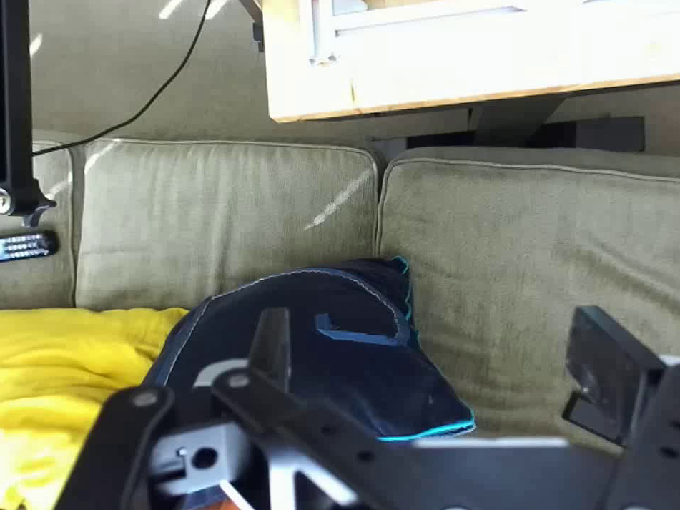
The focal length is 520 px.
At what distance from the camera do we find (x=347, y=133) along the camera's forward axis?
1294 mm

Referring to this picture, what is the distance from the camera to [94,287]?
982mm

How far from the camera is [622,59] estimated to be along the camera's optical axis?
53.3 cm

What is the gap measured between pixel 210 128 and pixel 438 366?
91.4 centimetres

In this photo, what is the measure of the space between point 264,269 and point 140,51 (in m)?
0.90

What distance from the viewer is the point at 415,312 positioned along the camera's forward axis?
0.86m

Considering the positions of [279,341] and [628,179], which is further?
[628,179]

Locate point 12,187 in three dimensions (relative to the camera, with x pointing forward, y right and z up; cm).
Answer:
(47.7, -30.0, 6.2)

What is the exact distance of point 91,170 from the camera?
991 millimetres

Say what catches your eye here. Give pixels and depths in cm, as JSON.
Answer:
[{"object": "black pillow", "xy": [340, 369], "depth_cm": 55.0}, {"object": "yellow cushion", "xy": [50, 383], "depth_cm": 80.7}]

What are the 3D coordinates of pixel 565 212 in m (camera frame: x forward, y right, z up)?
(0.816, 0.347, 0.065)

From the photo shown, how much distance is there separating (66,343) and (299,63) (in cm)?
60.2

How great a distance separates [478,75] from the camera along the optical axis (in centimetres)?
56.1

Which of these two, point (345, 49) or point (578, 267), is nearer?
point (345, 49)

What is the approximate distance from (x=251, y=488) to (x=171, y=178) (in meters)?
0.91

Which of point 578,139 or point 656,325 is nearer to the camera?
point 656,325

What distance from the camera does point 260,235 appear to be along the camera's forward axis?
91.2 cm

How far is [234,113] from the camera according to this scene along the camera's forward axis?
54.78 inches
